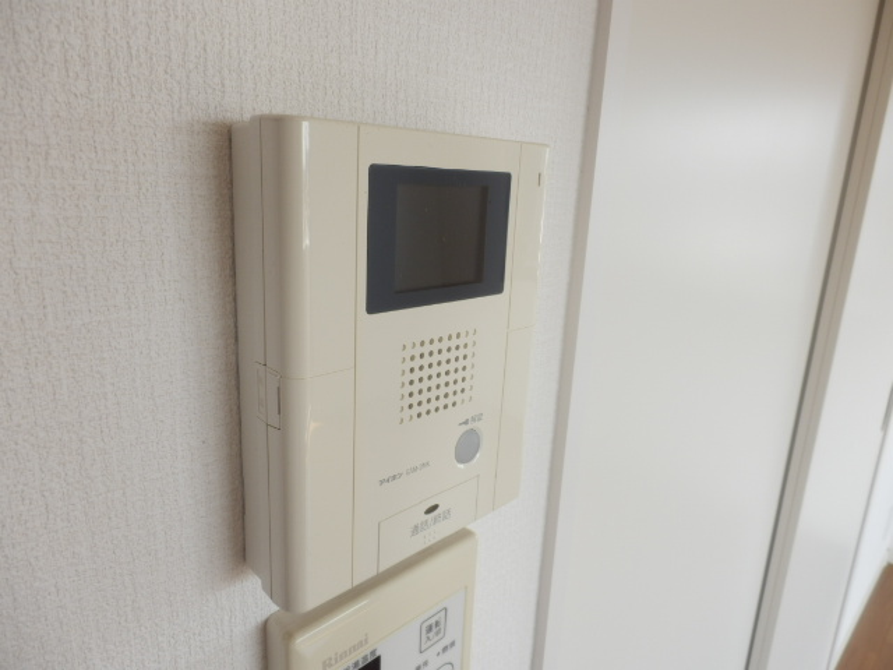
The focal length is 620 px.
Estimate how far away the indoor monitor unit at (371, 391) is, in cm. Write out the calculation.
Opposite edges: (307, 117), (307, 610)
Physical size ~ 23.0 cm
Size in pixels = 610 - 117 = 493 px
Distance from the camera = focal length * physical size / size in pixels = 620 * 23.0 / 493 = 28.9 cm
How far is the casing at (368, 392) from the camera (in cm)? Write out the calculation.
Opposite edges: (305, 116), (305, 611)
Physical size ~ 23.1 cm
Size in pixels = 611 - 116 = 495 px
Distance from the camera = focal length * physical size / size in pixels = 620 * 23.1 / 495 = 28.9 cm
